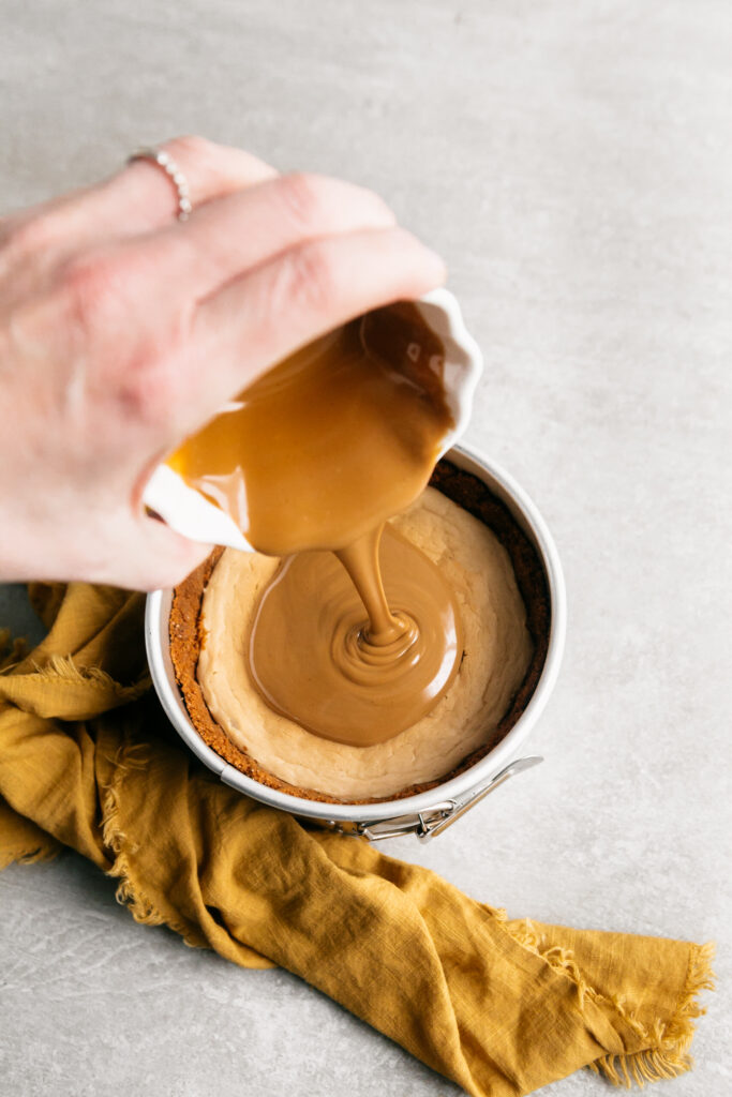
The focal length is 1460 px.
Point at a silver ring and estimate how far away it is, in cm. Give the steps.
Pixel: (170, 174)
Opposite edges: (147, 148), (192, 208)
Apparent size = sqrt((192 - 147)^2 + (208 - 148)^2) = 75 px
Real size: about 2.1 cm
Distance from the camera = focal length * real size / apparent size = 1460 * 2.1 / 75 = 40.9 cm
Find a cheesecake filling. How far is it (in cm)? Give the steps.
Pixel: (415, 741)
Opposite edges: (214, 716), (523, 613)
Apparent size = sqrt((523 - 214)^2 + (716 - 613)^2) = 326 px
Real size: about 12.4 cm
Distance from the camera = focal length * real size / apparent size = 1460 * 12.4 / 326 = 55.5 cm
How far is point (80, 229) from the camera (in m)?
0.404
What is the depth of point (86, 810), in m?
0.546
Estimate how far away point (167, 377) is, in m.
0.382
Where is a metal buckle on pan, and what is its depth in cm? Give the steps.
Pixel: (430, 814)
Opposite edges: (335, 831), (542, 760)
Apparent size = sqrt((542 - 335)^2 + (831 - 760)^2) = 219 px
Real size: about 7.8 cm
Distance from the camera = focal length * real size / apparent size = 1460 * 7.8 / 219 = 52.0 cm
